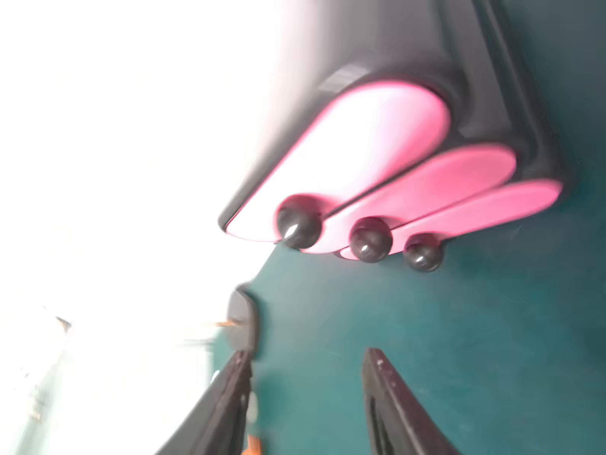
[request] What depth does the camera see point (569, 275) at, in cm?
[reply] I'd say 16.3 cm.
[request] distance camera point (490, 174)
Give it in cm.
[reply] Close to 12.3 cm.
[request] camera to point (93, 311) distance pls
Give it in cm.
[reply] The camera is 62.1 cm from point (93, 311).
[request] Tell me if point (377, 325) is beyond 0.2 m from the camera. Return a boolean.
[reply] true
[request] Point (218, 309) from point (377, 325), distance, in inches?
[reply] Just about 23.4 in.
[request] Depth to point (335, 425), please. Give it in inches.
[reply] About 11.7 in.
